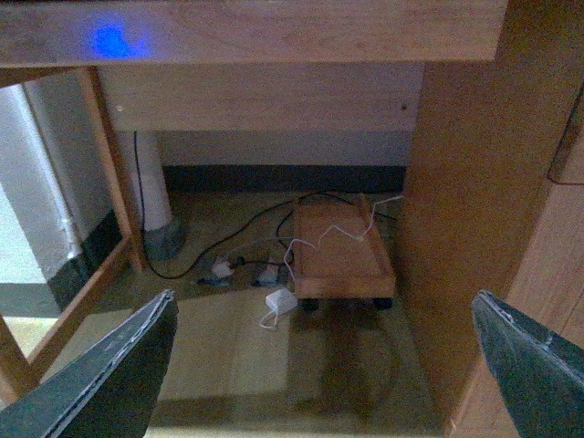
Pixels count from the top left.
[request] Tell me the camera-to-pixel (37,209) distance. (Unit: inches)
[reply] Roughly 33 in.
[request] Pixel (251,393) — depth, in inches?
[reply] Depth: 29 in.
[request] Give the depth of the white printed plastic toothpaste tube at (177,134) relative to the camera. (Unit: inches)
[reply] There isn't a white printed plastic toothpaste tube in this view.
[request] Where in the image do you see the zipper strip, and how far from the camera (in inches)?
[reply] This photo doesn't show any zipper strip.
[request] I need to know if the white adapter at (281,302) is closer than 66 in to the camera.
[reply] yes
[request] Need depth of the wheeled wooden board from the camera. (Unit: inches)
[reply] The camera is 40 in from the wheeled wooden board.
